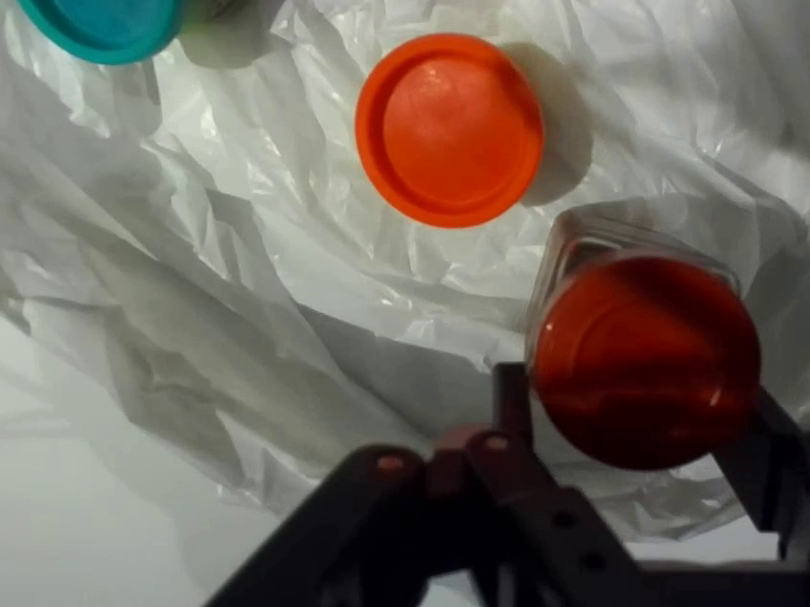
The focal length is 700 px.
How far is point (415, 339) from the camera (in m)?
0.27
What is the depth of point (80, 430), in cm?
34.1
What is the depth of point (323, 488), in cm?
11.1
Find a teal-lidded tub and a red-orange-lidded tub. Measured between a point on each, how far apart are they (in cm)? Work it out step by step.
Teal-lidded tub: pixel (108, 5), depth ~ 19.3 cm
Red-orange-lidded tub: pixel (450, 134), depth ~ 19.2 cm
Difference across the image ~ 10.0 cm
Depth difference = 19.3 - 19.2 = 0.1 cm
Distance = sqrt(difference across the image**2 + depth difference**2) = sqrt(10.0**2 + 0.1**2) = 10.0 cm
